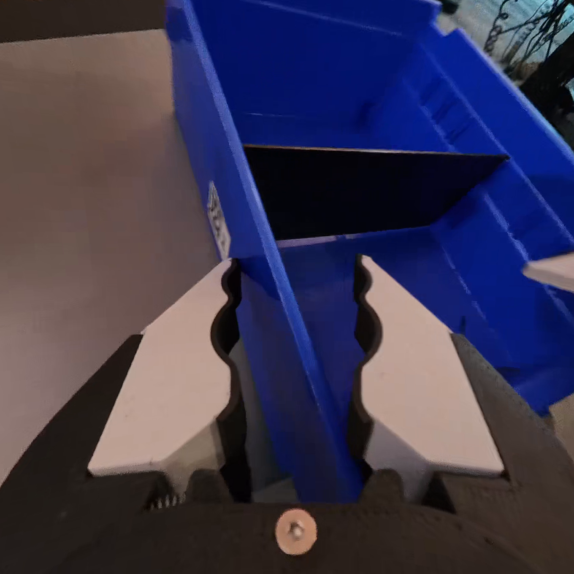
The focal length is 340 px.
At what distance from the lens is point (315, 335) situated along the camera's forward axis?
0.674 feet

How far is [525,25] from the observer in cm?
295.6

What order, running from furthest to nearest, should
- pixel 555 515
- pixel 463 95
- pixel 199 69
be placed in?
pixel 463 95 > pixel 199 69 > pixel 555 515

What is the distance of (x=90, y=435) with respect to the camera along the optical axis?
0.220 ft

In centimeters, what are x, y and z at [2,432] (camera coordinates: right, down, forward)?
(-11.9, 6.1, 14.5)

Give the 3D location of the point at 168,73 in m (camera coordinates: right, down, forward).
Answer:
(-0.095, -0.174, 0.285)

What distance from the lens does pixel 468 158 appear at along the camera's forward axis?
0.21m

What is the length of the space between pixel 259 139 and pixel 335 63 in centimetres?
8.4

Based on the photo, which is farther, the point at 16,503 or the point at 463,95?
the point at 463,95

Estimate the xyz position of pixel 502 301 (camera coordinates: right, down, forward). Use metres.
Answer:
(0.155, 0.011, 0.239)

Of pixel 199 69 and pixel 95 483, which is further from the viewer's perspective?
pixel 199 69

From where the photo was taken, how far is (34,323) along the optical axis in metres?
0.17

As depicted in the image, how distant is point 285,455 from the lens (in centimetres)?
14.5

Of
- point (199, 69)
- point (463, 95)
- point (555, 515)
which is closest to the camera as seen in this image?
point (555, 515)

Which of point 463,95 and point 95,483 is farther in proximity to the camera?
point 463,95

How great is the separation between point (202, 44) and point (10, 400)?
0.569ft

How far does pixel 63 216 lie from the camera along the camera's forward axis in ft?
0.65

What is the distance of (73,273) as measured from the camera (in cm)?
18.5

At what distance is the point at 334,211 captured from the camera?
0.21 metres

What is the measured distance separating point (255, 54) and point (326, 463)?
0.873 ft

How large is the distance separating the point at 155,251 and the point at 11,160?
0.317 feet

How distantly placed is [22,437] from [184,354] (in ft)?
0.38
